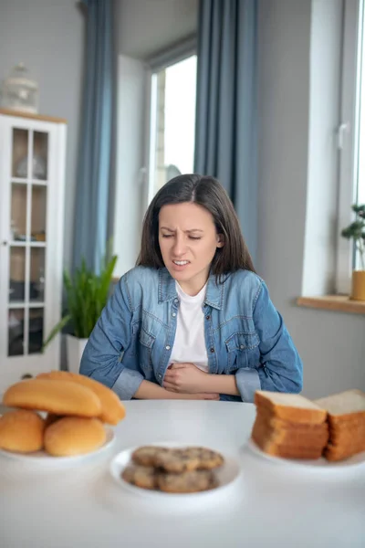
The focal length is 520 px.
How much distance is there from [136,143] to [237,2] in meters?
1.62

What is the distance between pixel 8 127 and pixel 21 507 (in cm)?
313

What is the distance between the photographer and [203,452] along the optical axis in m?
0.69

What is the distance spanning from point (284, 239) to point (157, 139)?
1899 mm

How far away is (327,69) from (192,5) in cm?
120

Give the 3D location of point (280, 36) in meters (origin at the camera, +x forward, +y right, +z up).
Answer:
(2.55, 0.48, 1.17)

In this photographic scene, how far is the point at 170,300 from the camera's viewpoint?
1429mm

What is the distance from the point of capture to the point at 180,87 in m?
3.80

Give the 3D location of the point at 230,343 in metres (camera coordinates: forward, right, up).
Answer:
(1.39, 0.13, -0.19)

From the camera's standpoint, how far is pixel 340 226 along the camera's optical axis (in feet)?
8.50

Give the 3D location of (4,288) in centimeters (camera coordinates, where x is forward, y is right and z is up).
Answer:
(339, -117, -9)

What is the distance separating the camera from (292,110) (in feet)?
8.22

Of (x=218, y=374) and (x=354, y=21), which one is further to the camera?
(x=354, y=21)

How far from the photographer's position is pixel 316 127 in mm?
2465

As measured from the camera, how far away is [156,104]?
13.4ft

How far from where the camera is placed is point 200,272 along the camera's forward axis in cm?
144

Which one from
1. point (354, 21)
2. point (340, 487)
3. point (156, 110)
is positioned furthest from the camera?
point (156, 110)

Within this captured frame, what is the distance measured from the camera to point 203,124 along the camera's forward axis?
111 inches

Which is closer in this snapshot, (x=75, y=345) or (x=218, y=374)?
(x=218, y=374)

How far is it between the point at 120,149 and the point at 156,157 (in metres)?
0.29

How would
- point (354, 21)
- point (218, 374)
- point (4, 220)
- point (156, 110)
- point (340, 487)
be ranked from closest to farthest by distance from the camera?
point (340, 487) → point (218, 374) → point (354, 21) → point (4, 220) → point (156, 110)

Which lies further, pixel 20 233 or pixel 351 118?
pixel 20 233

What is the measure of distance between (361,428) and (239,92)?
6.98 feet
